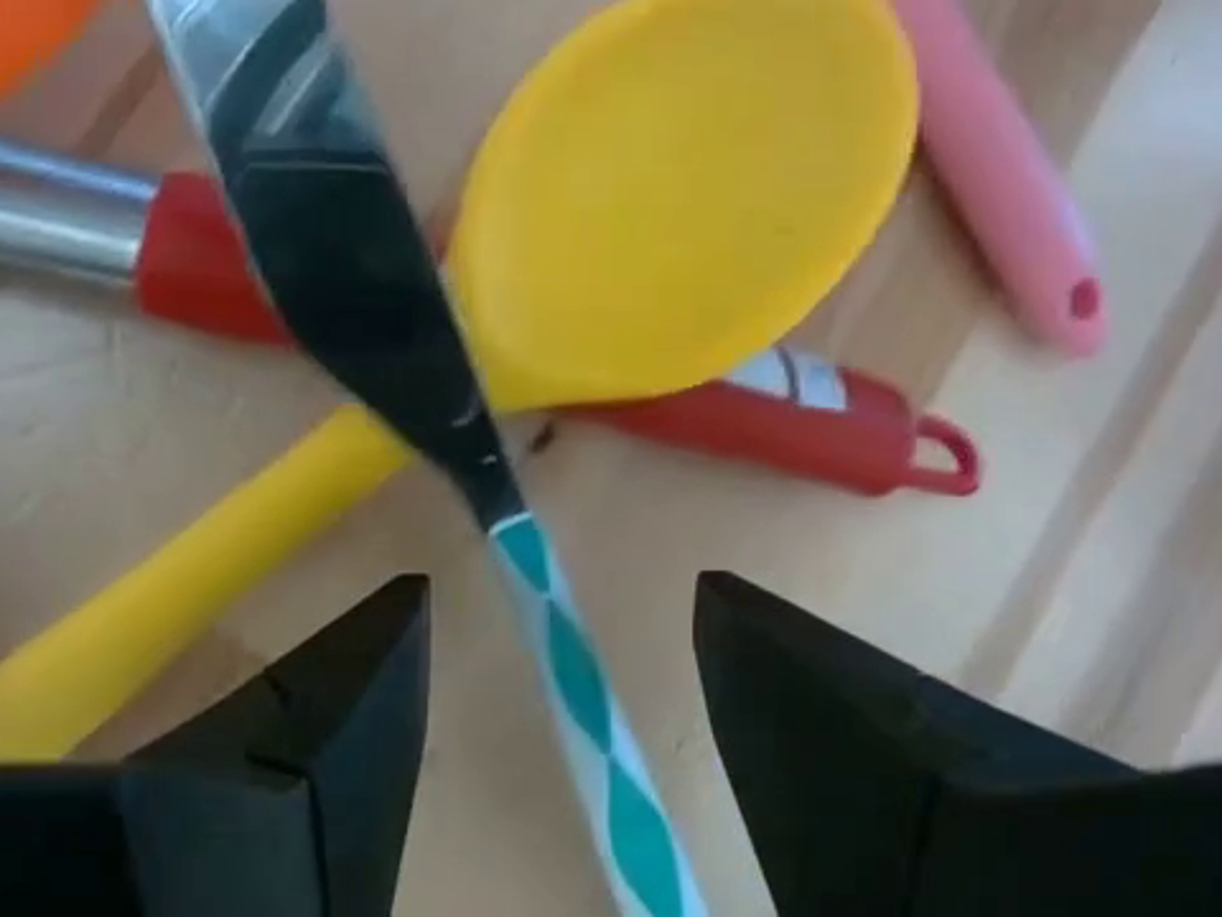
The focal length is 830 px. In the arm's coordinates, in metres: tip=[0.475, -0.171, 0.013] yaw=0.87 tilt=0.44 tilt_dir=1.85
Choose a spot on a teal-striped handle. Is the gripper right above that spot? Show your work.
Teal-striped handle: pixel (551, 668)
Going straight down, the gripper lands at: (571, 611)
Error right in the image ≈ -0.003 m
Error up in the image ≈ -0.007 m
Image right, in the arm's axes = (cos(yaw), sin(yaw)) = (cos(0.87), sin(0.87)) = (0.645, 0.764)
Image up, in the arm's axes = (-sin(yaw), cos(yaw)) = (-0.764, 0.645)
Move = error right · image right + error up · image up = -0.003 · (0.645, 0.764) + (-0.007) · (-0.764, 0.645) = (0.003, -0.007) m
Target = tip + move = (0.475, -0.171) + (0.003, -0.007) = (0.478, -0.178) m
Length of the move = √(0.003² + (-0.007)²) = 0.008 m
Lined up (within 0.02 m)? 0.008 < 0.02, so yes
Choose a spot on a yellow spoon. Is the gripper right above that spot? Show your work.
Yellow spoon: pixel (696, 177)
Going straight down, the gripper lands at: (571, 611)
Error right in the image ≈ 0.012 m
Error up in the image ≈ 0.053 m
Image right, in the arm's axes = (cos(yaw), sin(yaw)) = (cos(0.87), sin(0.87)) = (0.645, 0.764)
Image up, in the arm's axes = (-sin(yaw), cos(yaw)) = (-0.764, 0.645)
Move = error right · image right + error up · image up = 0.012 · (0.645, 0.764) + 0.053 · (-0.764, 0.645) = (-0.033, 0.043) m
Target = tip + move = (0.475, -0.171) + (-0.033, 0.043) = (0.442, -0.128) m
Length of the move = √((-0.033)² + 0.043²) = 0.054 m
Lined up (within 0.02 m)? 0.054 ≥ 0.02, so no
